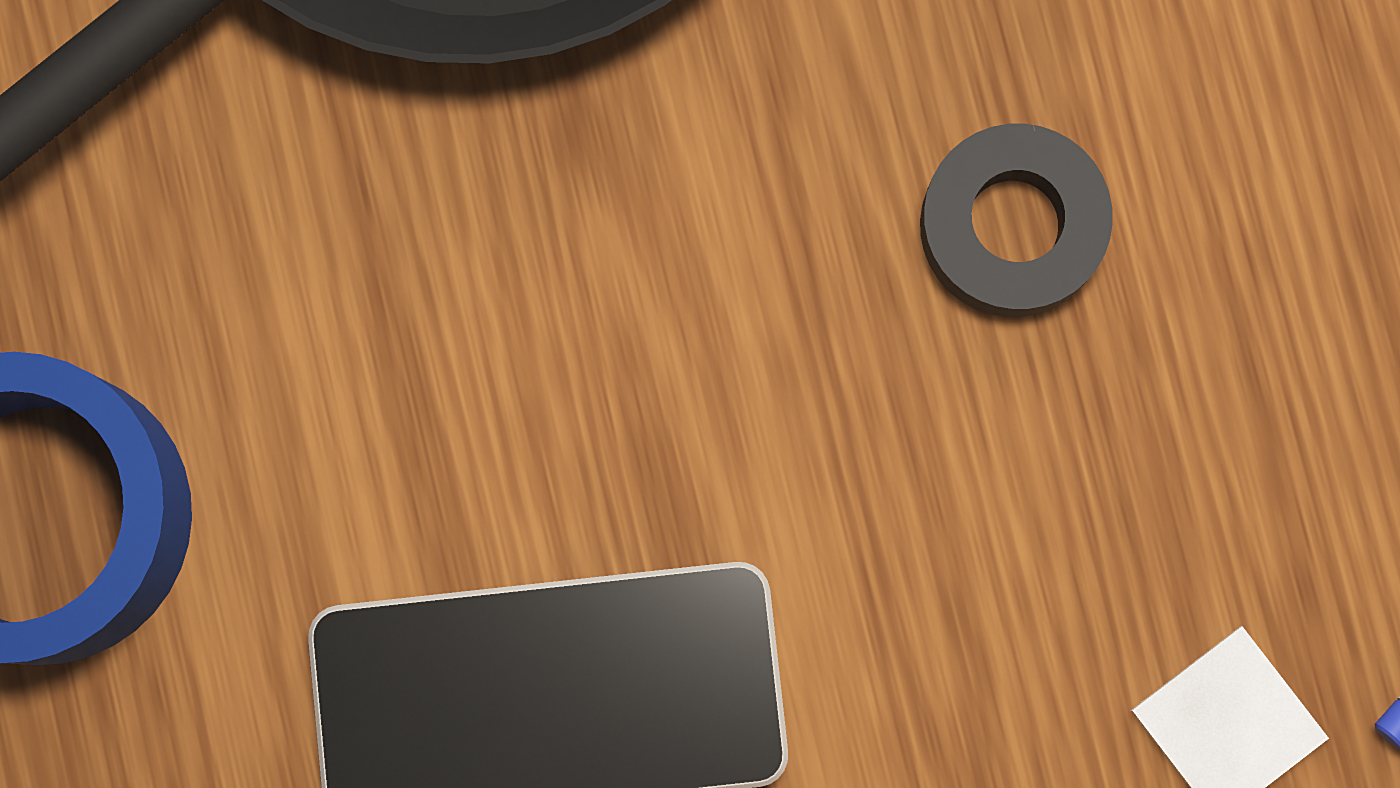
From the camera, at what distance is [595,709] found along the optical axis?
90.3 cm

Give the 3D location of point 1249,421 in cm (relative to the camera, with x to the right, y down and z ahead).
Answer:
(19.0, 1.0, 92.1)

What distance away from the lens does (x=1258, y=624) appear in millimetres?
913

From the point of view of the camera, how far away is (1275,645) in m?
0.91

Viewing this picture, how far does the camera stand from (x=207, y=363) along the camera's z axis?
926mm

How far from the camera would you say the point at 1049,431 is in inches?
36.26

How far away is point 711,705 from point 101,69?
0.29m

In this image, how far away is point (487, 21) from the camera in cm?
92.8

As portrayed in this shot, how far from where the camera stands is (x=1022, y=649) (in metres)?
0.91

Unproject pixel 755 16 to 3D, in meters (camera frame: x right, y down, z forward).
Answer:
(0.020, -0.133, 0.938)

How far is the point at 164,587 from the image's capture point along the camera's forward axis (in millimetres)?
905

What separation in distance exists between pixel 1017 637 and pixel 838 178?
0.17 meters

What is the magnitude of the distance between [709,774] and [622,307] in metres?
0.16

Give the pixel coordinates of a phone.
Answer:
[555,685]

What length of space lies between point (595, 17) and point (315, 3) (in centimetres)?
9.5
